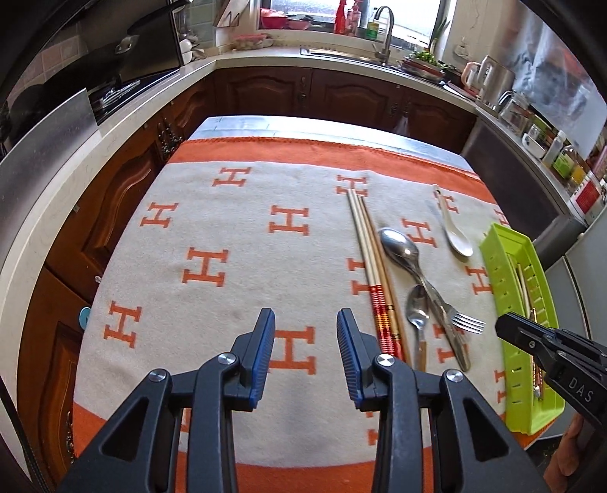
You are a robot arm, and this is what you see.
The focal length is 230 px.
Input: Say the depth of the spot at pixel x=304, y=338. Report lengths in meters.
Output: 0.198
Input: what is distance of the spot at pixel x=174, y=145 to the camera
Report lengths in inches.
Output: 18.7
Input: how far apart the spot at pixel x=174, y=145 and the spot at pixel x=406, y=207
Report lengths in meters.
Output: 0.543
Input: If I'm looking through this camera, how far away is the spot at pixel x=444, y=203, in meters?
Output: 0.299
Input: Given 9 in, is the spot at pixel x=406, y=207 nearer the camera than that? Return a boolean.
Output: False
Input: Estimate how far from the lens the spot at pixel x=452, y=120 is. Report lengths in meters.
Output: 0.728
